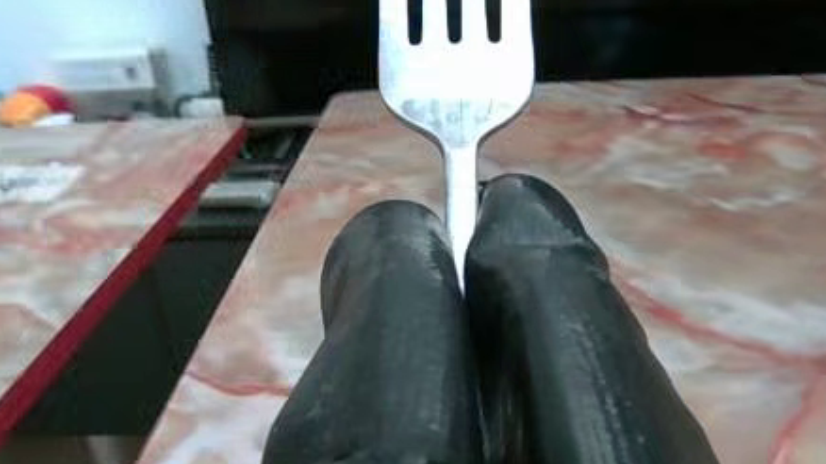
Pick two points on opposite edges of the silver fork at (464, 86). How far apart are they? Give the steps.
Real span ≈ 2.3 cm
Edge pixels: (379, 86), (530, 86)
Apparent span = 530 - 379 = 151 px
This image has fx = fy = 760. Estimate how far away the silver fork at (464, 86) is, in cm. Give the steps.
Depth = focal length × real span / apparent span = 760 × 2.3 / 151 = 11.6 cm
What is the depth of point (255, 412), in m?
0.345
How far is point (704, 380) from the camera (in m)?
0.353
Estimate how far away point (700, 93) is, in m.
0.810
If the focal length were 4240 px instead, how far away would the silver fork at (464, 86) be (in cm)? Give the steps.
Depth = focal length × real span / apparent span = 4240 × 2.3 / 151 = 64.6 cm
